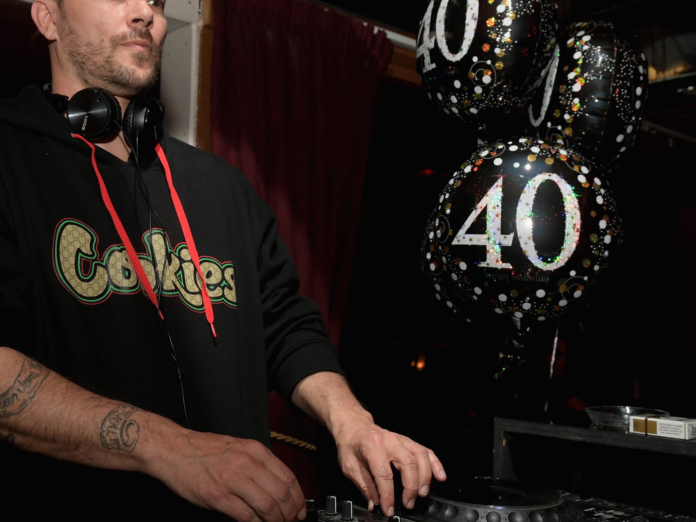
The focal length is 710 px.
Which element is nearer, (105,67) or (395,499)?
(395,499)

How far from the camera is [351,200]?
3.23 metres

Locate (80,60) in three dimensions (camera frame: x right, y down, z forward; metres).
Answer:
(-0.54, -0.41, 1.47)

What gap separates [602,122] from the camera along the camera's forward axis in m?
2.08

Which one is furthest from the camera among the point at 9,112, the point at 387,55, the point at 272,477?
the point at 387,55

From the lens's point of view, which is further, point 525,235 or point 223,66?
point 223,66

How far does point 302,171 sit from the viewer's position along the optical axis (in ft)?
9.76

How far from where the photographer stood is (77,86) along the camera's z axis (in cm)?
149

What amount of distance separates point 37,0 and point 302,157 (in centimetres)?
152

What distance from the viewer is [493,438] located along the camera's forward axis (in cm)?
167

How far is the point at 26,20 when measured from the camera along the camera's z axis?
113 inches

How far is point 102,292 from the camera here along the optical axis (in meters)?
1.33

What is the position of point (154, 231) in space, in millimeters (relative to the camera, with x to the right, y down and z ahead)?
(-384, -59, 1443)

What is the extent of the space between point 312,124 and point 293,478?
7.75 feet

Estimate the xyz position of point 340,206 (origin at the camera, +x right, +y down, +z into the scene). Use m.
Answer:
(-0.03, -0.24, 3.15)

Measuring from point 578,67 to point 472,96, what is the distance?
15.2 inches

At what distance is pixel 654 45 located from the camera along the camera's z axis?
3.95 m

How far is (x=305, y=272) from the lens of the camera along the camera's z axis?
2.96 m

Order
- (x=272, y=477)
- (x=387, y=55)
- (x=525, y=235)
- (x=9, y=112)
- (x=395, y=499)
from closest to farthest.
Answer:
(x=272, y=477), (x=395, y=499), (x=9, y=112), (x=525, y=235), (x=387, y=55)

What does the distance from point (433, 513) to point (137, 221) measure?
2.72 feet

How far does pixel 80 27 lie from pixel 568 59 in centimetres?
138

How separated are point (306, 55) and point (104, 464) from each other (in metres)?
2.31

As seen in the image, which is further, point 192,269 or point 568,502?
point 192,269
